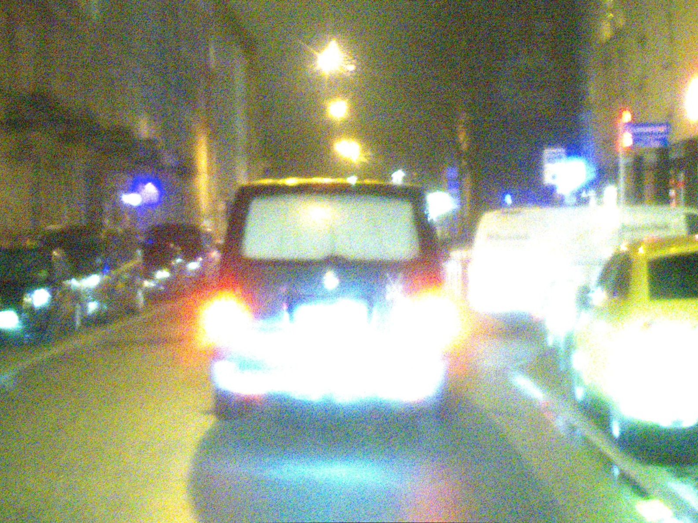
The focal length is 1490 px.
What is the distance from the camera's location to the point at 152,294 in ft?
118

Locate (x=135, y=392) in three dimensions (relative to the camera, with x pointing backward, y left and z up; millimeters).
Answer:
(-14639, 2090, -1272)

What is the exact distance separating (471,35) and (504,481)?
44.6 metres

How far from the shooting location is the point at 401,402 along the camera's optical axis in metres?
11.1

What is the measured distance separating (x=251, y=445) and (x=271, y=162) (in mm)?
2075

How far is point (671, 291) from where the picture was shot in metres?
10.3

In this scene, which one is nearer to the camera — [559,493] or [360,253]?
[559,493]

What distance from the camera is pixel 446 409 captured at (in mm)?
11155

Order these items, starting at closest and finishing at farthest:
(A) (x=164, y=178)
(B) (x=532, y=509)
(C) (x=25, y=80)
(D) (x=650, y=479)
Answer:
(B) (x=532, y=509)
(D) (x=650, y=479)
(C) (x=25, y=80)
(A) (x=164, y=178)

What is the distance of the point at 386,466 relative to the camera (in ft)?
34.4

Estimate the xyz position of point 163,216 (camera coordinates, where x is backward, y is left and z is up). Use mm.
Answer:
(-62572, 7745, 1883)

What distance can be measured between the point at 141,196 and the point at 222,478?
45.6 metres

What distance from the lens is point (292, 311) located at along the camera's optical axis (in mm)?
10961

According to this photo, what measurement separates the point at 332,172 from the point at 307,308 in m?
1.01

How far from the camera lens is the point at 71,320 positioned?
2287 centimetres

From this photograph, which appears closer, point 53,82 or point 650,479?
point 650,479

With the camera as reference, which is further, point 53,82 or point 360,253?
point 53,82

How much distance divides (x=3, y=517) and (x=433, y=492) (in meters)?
2.52

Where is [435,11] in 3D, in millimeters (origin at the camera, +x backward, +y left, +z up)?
(-52439, -3048, 8719)

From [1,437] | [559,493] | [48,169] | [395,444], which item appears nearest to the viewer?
[559,493]

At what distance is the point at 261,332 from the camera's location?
1096 cm

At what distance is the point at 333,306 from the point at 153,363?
25.3ft

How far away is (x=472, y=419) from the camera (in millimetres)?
12194
